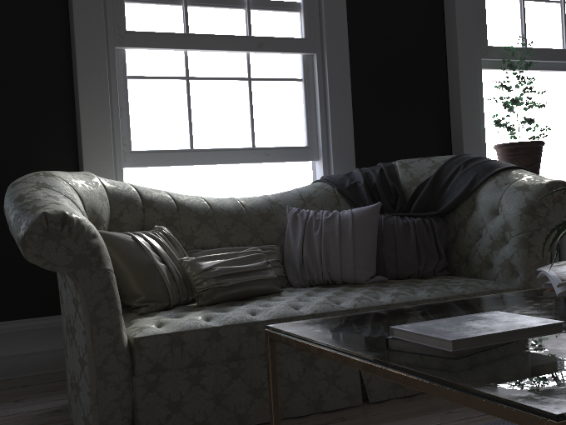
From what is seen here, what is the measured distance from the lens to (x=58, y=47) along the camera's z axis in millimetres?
4369

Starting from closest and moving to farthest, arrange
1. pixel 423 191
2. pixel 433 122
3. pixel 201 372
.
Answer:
1. pixel 201 372
2. pixel 423 191
3. pixel 433 122

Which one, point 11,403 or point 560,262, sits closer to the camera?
point 560,262

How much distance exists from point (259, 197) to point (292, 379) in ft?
4.76

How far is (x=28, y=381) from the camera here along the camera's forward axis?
4100 millimetres

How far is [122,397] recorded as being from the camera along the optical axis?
284 centimetres

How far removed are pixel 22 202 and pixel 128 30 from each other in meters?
1.86

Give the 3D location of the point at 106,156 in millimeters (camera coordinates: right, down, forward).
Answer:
(-1044, -332, 4341)

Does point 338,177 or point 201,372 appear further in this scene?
point 338,177

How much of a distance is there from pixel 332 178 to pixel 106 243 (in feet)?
5.27

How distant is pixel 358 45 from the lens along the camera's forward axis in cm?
526

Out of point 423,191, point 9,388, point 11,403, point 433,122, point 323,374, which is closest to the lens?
point 323,374

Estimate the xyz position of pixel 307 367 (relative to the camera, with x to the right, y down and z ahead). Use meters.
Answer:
(0.11, 0.67, 3.20)

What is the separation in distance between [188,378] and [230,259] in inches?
30.7

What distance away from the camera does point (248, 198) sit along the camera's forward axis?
170 inches

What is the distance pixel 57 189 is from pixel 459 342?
220 cm

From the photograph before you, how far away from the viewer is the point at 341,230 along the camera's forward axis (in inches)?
157

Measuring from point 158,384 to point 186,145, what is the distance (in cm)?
207

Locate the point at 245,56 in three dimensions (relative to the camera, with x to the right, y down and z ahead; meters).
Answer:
(-0.24, -1.03, 4.86)

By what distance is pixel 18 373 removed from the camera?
4206 millimetres

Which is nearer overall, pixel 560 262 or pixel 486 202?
pixel 560 262

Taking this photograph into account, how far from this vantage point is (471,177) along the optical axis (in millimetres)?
4160

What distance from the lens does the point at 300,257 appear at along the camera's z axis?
398 cm
